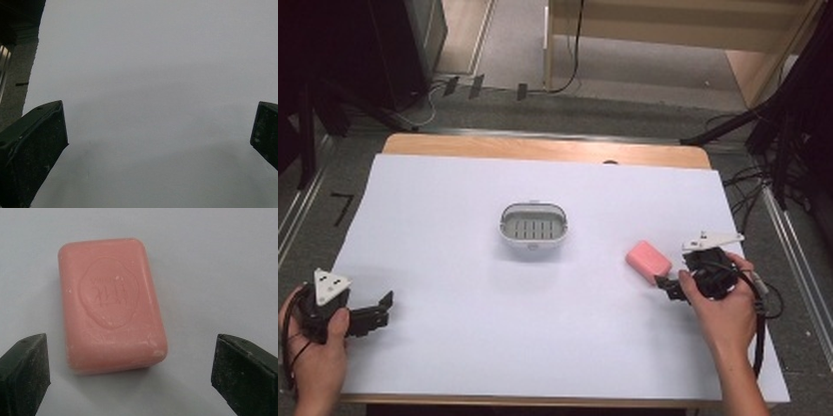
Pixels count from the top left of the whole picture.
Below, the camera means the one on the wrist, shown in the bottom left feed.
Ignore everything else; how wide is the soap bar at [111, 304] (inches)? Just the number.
1.9
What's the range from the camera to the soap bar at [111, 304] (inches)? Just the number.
4.7
